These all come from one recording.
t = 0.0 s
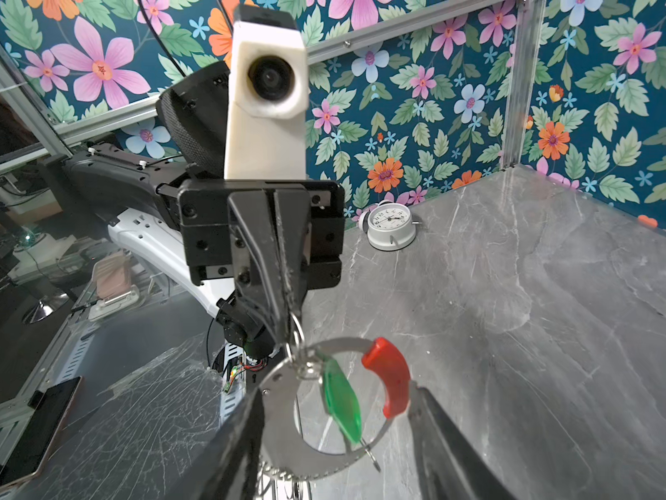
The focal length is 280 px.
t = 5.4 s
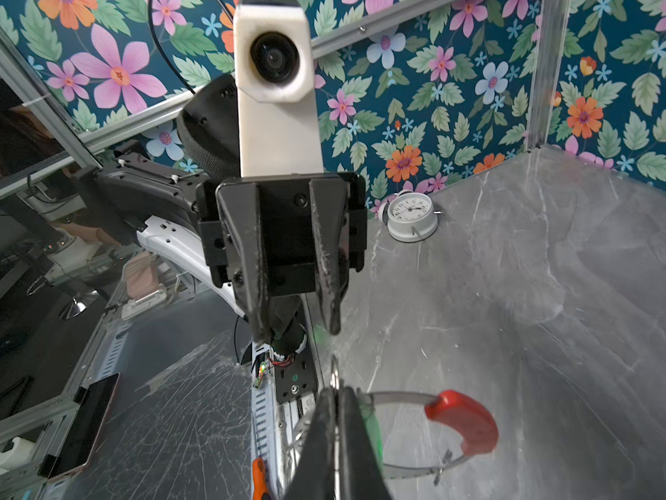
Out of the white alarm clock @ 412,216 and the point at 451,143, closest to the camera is the white alarm clock @ 412,216.
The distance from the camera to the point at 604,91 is 582 millimetres.
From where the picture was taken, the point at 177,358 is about 604 millimetres away.
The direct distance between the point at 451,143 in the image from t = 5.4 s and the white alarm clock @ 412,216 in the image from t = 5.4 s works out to 271 millimetres.
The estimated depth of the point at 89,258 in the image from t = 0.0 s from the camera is 1015 millimetres.
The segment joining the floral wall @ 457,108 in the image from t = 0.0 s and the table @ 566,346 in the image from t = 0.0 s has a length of 570 millimetres.
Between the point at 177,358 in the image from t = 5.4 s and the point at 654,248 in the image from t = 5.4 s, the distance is 897 millimetres.
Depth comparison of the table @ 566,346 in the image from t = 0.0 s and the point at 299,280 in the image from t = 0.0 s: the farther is the table @ 566,346 in the image from t = 0.0 s.
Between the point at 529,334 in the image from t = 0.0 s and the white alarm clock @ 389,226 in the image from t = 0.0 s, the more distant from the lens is the white alarm clock @ 389,226 in the image from t = 0.0 s.
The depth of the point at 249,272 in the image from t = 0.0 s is 163 millimetres.
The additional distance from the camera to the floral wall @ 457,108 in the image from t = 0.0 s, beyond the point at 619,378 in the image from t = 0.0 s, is 352 millimetres.
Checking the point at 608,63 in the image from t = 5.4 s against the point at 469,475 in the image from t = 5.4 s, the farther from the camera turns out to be the point at 608,63 in the image from t = 5.4 s.
